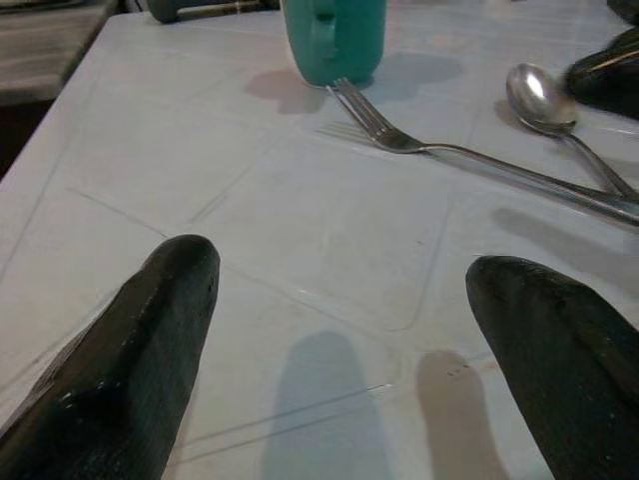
range offset the spot at 625,286 behind the spot at 302,436	3.5 cm
farther object (the spot at 336,336 | the spot at 602,347)	The spot at 336,336
nearer the camera, the spot at 329,175 or the spot at 390,221	The spot at 390,221
measured depth of the spot at 25,334	14.5 cm
